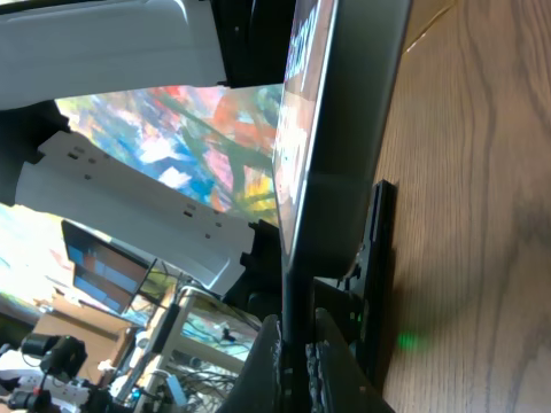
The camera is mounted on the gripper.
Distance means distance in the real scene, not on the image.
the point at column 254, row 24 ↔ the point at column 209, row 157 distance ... 0.988 metres
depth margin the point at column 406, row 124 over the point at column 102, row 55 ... 0.330 metres
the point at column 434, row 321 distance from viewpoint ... 0.329 metres
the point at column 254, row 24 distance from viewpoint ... 0.206 metres
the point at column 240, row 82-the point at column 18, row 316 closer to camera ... the point at column 240, row 82
